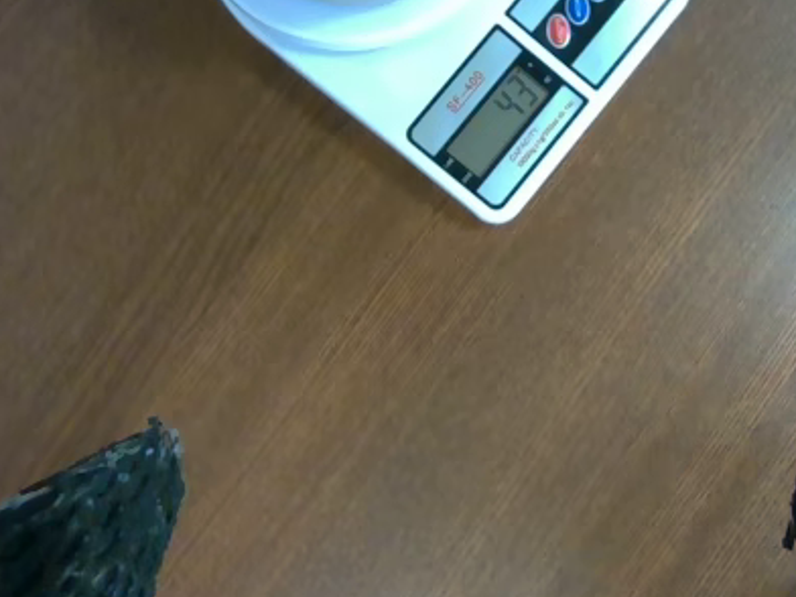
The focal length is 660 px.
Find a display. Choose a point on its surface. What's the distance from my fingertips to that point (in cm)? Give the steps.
Where the fingertips would meet: pixel (492, 476), depth ~ 9.5 cm
Display: pixel (518, 98), depth ~ 30.4 cm
Ahead = object depth - fingertip depth = 30.4 - 9.5 = 20.9 cm
Right of the fingertips ~ 1.0 cm
Down from the fingertips ~ -10.0 cm
Total distance = sqrt(ahead**2 + right**2 + down**2) = sqrt(20.9**2 + 1.0**2 + (-10.0)**2) = 23.2 cm
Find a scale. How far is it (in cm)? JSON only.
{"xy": [478, 68], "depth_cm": 30.2}
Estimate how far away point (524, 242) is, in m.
0.315
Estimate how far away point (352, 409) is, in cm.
30.7
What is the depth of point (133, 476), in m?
0.082
